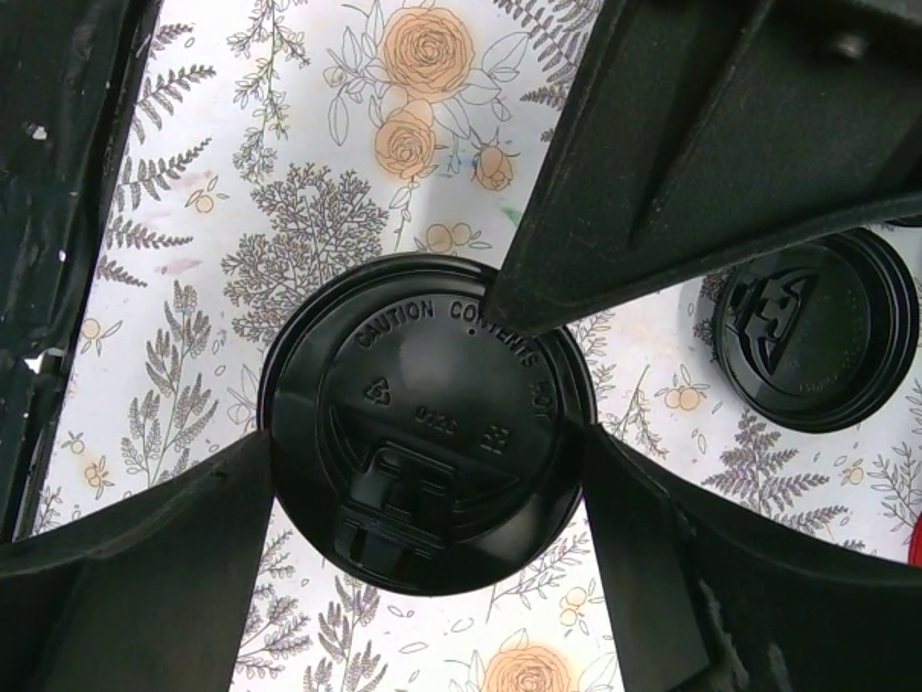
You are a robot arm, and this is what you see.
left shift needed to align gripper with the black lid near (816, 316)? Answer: no
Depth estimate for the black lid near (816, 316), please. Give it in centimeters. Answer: 26.9
